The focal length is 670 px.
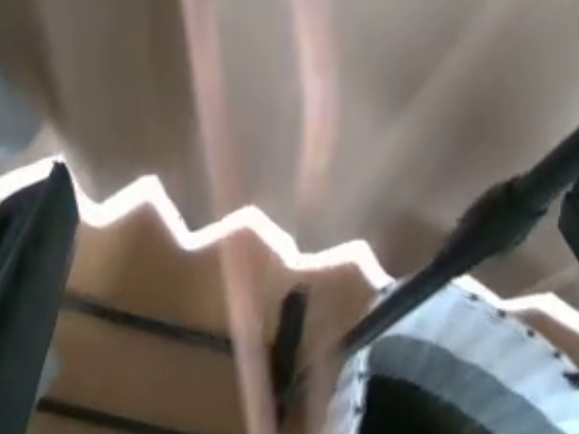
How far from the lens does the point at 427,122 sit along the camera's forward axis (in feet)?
2.359

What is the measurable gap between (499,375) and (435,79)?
14.01 inches

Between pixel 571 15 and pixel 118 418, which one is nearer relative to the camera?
pixel 571 15

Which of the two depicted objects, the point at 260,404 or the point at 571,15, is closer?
the point at 571,15

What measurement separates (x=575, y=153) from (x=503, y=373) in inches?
20.63

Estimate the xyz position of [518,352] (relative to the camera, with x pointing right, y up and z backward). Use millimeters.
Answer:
(243, -145, -719)

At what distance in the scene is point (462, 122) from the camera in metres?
0.712

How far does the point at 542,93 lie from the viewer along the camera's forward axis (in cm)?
65.1

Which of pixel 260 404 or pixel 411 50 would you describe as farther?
pixel 260 404

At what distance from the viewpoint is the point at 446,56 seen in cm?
61.7

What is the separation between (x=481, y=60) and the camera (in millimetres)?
618

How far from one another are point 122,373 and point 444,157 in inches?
22.11

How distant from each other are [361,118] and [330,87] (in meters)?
0.061

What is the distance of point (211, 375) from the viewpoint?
3.342 ft

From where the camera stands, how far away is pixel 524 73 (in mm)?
627

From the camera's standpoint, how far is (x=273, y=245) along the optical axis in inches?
43.18

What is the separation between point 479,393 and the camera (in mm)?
848

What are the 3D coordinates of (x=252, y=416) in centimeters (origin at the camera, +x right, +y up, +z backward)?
(-5.6, -30.1, -101.1)

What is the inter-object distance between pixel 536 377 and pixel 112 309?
609 millimetres

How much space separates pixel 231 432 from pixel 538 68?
671mm

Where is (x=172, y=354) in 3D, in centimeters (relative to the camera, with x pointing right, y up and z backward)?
(-17.8, -20.9, -101.6)
